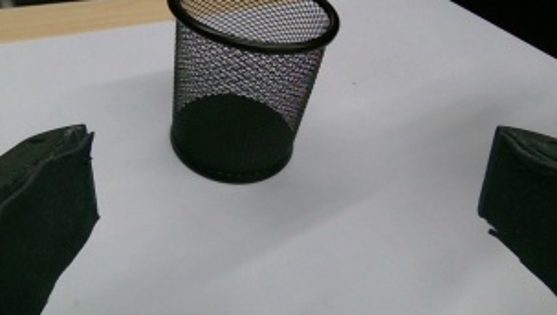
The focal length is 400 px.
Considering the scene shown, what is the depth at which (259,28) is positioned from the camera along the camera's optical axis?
0.238m

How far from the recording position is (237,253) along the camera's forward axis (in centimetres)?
21.2

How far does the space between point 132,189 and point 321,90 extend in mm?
178

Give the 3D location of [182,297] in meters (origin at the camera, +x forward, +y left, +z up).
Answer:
(0.190, 0.046, -0.066)

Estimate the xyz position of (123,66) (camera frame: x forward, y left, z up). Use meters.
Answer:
(0.305, 0.122, 0.071)

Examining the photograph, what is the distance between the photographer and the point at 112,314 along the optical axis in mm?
178

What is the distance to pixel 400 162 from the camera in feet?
0.953

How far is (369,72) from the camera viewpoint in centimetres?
37.0

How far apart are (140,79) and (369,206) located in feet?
0.627

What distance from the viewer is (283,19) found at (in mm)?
234

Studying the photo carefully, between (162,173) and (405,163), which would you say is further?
(405,163)

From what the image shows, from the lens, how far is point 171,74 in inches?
12.19

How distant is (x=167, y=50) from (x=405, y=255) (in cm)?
24.5

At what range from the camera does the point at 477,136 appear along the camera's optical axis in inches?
13.11

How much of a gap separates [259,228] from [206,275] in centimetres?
4.1

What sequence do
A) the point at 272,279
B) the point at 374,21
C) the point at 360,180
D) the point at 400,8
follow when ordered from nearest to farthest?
1. the point at 272,279
2. the point at 360,180
3. the point at 374,21
4. the point at 400,8

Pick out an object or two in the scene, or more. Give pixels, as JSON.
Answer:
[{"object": "mesh cup", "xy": [250, 76]}]

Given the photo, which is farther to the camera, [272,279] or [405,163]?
[405,163]
